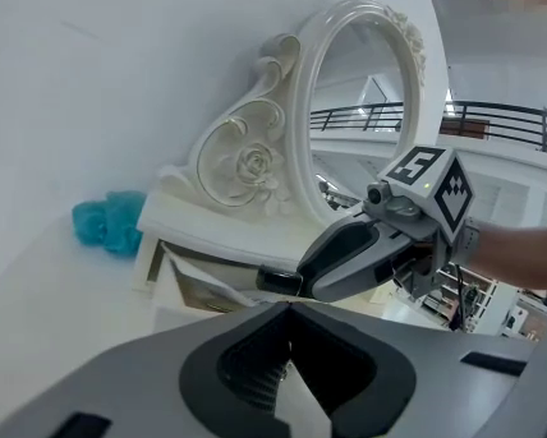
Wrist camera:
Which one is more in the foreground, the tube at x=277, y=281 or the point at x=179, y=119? tube at x=277, y=281
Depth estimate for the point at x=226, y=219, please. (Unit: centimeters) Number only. 30.5
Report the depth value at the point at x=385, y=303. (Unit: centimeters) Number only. 53.8
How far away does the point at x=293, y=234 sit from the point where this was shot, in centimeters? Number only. 41.0
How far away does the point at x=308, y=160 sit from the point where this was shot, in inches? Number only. 13.7
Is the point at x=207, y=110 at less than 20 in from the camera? yes
